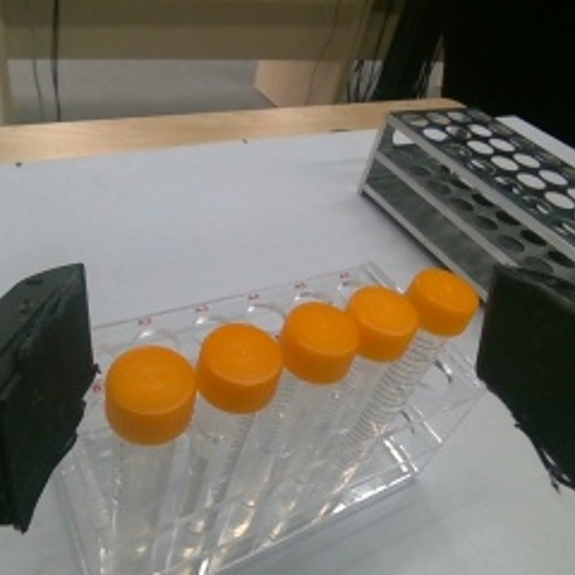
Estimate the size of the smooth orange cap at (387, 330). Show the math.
Physical span ~ 2.2 cm
Edges: (373, 287), (396, 357)
Span in the image = sqrt((396 - 373)**2 + (357 - 287)**2) = 74 px
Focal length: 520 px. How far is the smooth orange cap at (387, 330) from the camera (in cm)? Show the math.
Depth = focal length * physical span / span in the image = 520 * 2.2 / 74 = 15.5 cm
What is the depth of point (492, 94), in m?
1.363
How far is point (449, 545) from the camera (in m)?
0.225
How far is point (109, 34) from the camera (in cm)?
147.4
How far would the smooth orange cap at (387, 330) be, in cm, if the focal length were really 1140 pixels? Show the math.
Depth = focal length * physical span / span in the image = 1140 * 2.2 / 74 = 33.9 cm
